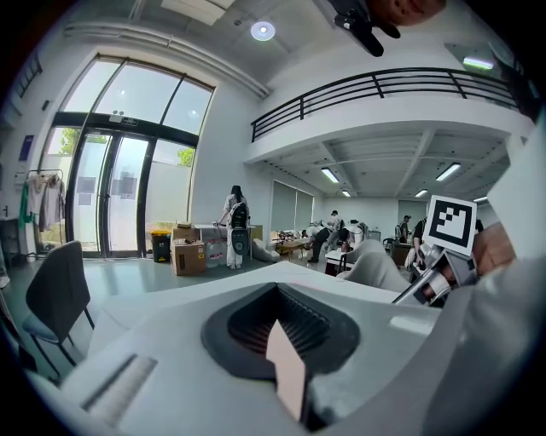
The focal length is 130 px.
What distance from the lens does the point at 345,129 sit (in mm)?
1483

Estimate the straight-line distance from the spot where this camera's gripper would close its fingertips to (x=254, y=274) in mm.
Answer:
403

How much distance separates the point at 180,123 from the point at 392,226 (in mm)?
7589

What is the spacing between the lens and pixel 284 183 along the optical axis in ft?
13.627

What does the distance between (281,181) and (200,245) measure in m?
3.091

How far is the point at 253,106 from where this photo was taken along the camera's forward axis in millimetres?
2945

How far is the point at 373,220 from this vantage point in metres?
4.695

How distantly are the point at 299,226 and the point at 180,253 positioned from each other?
13.776ft

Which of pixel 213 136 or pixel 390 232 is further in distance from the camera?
pixel 390 232

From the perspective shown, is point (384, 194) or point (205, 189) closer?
point (205, 189)

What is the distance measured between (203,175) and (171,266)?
1.807 m

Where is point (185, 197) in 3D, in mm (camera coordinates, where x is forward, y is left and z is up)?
(2348, 1845, 476)

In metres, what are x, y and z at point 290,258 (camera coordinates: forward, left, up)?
(3.516, -0.447, -1.084)

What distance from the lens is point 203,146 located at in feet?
7.463

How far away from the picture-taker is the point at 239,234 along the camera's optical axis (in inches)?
80.33

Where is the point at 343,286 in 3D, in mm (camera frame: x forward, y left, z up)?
(372, -229, -223)

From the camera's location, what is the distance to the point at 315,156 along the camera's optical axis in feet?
9.089

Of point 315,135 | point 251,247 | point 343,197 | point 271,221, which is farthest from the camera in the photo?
point 343,197

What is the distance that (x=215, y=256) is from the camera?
2.078m

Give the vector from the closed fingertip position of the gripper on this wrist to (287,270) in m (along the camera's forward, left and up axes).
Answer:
(0.406, -0.048, -0.158)

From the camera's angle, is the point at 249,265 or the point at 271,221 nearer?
the point at 249,265

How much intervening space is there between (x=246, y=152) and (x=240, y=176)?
2.074 feet

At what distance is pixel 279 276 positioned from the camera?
1.518 feet

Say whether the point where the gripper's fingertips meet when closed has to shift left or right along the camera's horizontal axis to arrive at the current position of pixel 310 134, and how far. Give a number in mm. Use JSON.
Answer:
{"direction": "right", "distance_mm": 572}

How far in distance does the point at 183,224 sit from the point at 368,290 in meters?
2.434

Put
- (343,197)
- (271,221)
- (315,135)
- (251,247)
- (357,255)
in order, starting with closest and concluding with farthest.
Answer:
(357,255) → (315,135) → (251,247) → (271,221) → (343,197)

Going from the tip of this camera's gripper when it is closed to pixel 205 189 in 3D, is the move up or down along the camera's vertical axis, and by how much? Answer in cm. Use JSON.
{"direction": "up", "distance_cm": 68.0}
